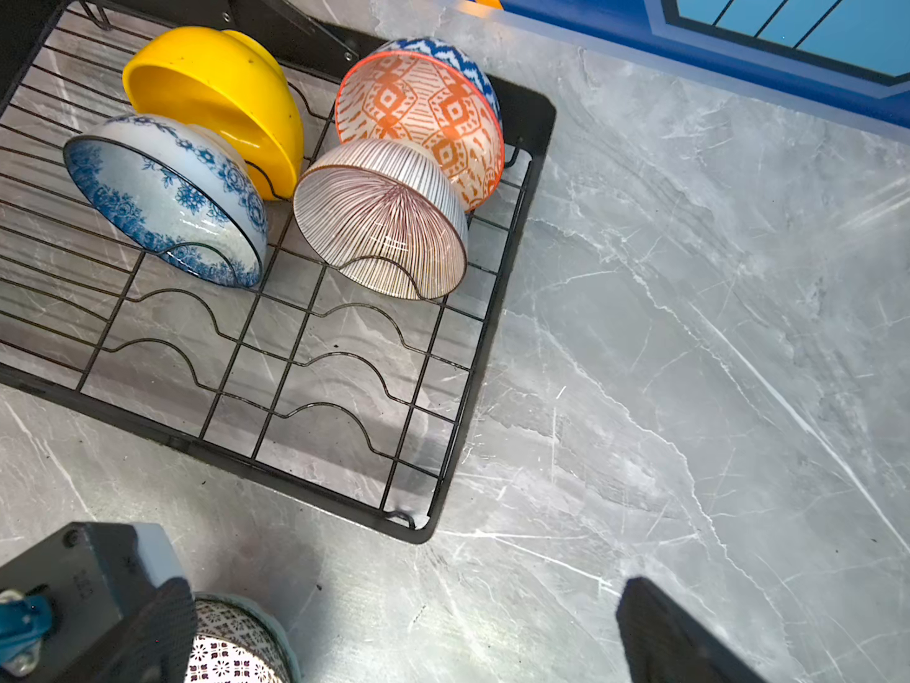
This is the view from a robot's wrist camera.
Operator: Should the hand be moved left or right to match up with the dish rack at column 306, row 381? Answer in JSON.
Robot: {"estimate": "left"}
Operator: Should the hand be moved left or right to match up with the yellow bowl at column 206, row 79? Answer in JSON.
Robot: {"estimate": "left"}
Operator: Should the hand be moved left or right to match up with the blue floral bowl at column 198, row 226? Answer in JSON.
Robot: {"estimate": "left"}
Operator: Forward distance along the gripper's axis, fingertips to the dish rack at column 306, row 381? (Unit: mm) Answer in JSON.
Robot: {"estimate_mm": 210}
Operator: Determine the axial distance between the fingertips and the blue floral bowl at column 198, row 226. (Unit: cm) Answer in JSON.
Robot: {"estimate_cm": 25.9}
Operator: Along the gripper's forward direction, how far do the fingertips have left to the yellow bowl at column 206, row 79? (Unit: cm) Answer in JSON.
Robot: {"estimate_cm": 20.7}
